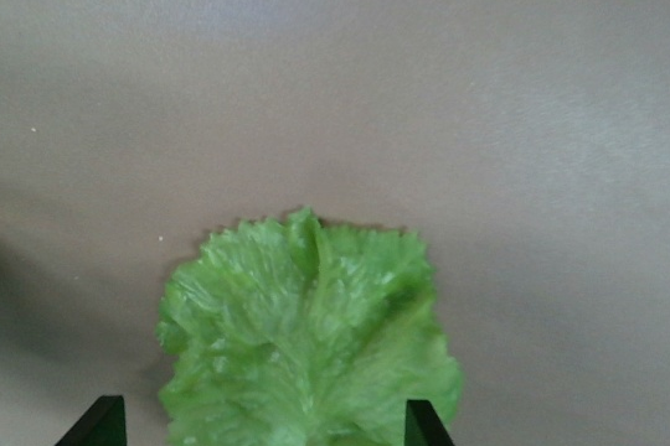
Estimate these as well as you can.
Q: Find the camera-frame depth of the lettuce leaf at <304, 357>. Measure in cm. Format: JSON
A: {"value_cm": 18.8}
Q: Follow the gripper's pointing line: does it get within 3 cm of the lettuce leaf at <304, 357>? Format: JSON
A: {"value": true}
